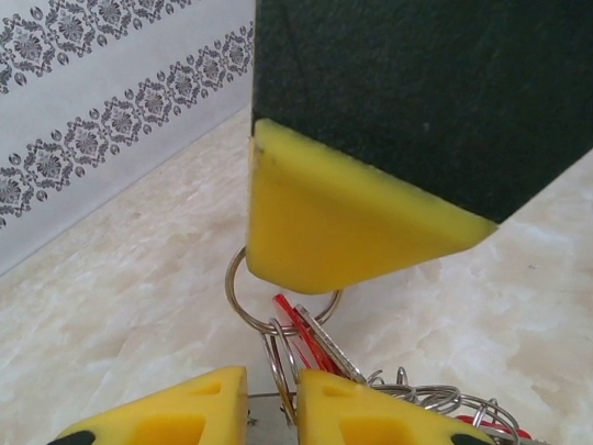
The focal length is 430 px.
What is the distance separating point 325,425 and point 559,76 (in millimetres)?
56

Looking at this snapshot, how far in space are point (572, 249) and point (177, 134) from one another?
1.811 ft

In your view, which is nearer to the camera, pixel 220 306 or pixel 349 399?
pixel 349 399

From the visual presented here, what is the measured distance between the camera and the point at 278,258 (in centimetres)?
7.6

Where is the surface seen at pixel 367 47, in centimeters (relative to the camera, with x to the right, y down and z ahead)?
(0.8, -1.9, 4.8)

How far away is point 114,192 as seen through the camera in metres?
0.597

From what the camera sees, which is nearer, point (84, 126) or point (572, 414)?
point (572, 414)

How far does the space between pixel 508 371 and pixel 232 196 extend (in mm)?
329

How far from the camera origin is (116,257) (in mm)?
452

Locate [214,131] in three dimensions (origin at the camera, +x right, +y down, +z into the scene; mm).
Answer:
(-127, -140, 663)

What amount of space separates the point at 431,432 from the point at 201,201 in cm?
45.6

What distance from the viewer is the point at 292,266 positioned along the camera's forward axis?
77mm

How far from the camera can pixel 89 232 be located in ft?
1.686

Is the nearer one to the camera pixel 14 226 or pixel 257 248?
pixel 257 248

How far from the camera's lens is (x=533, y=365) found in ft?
0.804

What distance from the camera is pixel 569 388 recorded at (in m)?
0.230

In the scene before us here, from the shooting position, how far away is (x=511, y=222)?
339 mm
